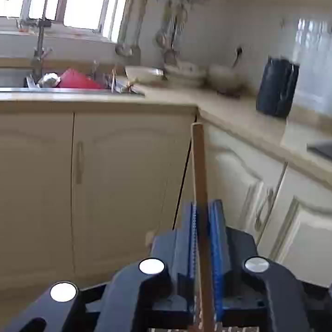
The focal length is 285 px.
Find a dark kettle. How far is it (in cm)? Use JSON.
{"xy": [277, 86], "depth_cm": 104.5}
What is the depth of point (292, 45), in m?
1.346
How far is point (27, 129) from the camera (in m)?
0.677
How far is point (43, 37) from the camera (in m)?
0.992
